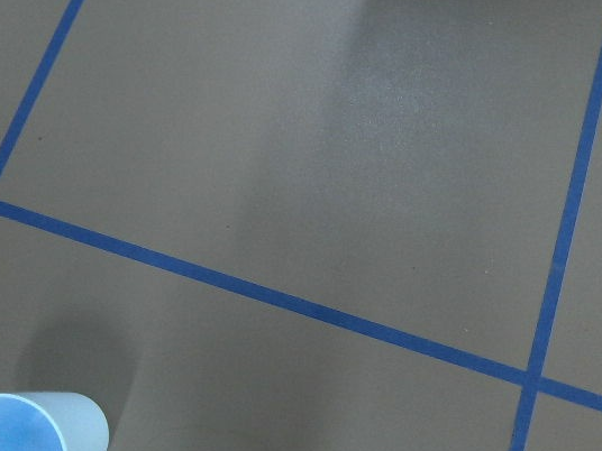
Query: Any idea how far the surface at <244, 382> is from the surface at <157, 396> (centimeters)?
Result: ~5.8 centimeters
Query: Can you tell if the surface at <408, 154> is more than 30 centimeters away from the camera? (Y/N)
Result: Y
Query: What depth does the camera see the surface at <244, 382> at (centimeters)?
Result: It's roughly 34.9 centimeters from the lens.
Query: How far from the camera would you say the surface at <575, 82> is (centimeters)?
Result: Depth: 38.2 centimeters.
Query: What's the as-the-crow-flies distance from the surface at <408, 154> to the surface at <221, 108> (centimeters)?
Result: Straight line: 14.1 centimeters.
